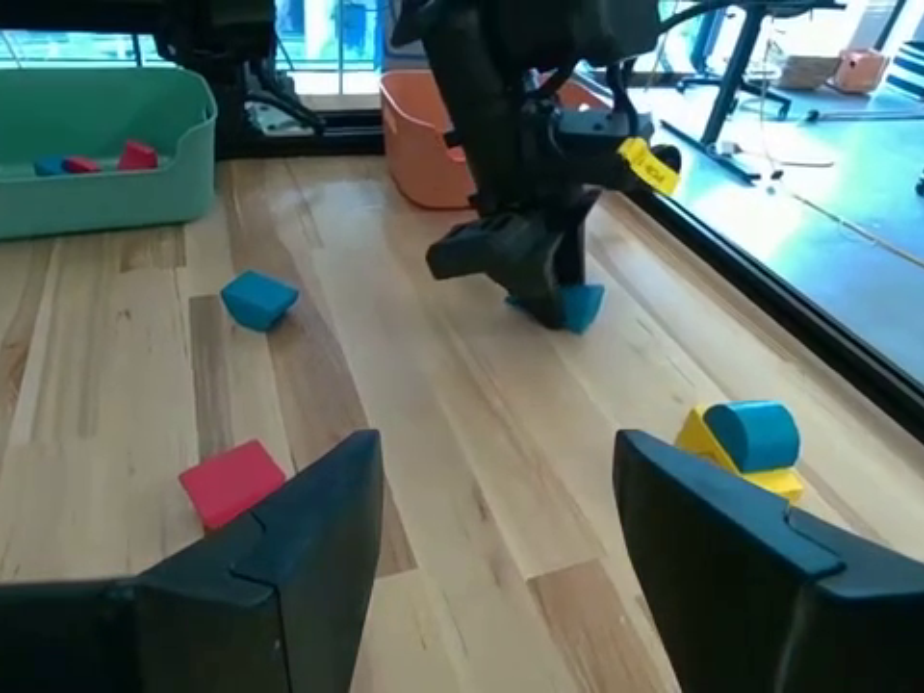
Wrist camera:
Question: In a left-to-right scan of the image, is the blue block at 256,297 met after or before the midpoint?
Answer: before

Question: Right or left: which direction should I push the red block at 235,478 to widen its gap from the photo's centre line?
Answer: left

Question: Between the red block at 235,478 and the image centre, which has the larger pixel x-coordinate, the centre or the object?
Answer: the centre

Question: Going by the picture, should the blue block at 256,297 be shifted right or left to make it more off-centre?
Answer: left

